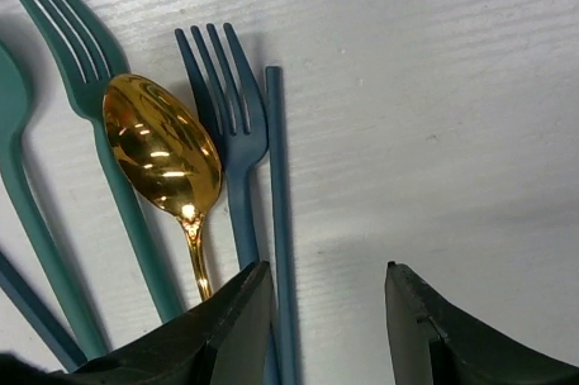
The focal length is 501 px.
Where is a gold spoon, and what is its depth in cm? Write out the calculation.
Position in the image: (163, 149)
Edge pixels: (145, 198), (218, 153)
Size in pixels = √((218 − 145)² + (198 − 153)²) = 86 px
Physical size ≈ 2.8 cm
Distance = focal length × physical size ÷ size in pixels = 501 × 2.8 ÷ 86 = 16.3 cm
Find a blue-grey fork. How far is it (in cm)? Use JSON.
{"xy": [230, 105], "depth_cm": 16.1}
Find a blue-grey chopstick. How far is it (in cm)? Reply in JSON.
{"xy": [282, 282], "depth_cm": 17.8}
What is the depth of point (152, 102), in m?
0.14
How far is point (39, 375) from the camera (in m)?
0.04
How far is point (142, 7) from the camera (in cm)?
15.7
